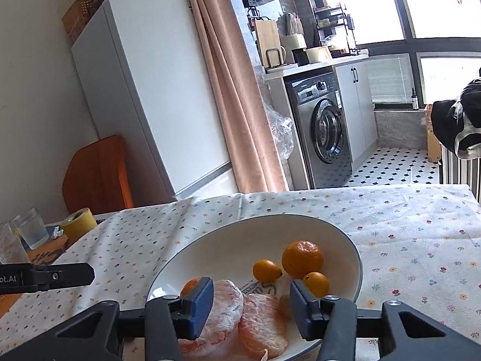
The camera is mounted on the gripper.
If the wrist camera were rolled a half turn about its viewing axis before the shot, which side of the yellow tape roll would the smaller orange at (266, 271) appear on, left or right?
(a) right
(b) left
(b) left
If pixel size alone were used to judge real size, would that method underestimate or overestimate the yellow tape roll relative to the smaller orange at (266, 271)?
(a) underestimate
(b) overestimate
(a) underestimate
If I stand where the camera is, which way do I move my hand to go from the smaller orange at (266, 271) to the yellow tape roll, left or right?
(a) left
(b) right
(a) left
If the yellow tape roll and the smaller orange at (266, 271) were towed in a line straight toward the camera, would the yellow tape roll be in front?
(a) no
(b) yes
(a) no
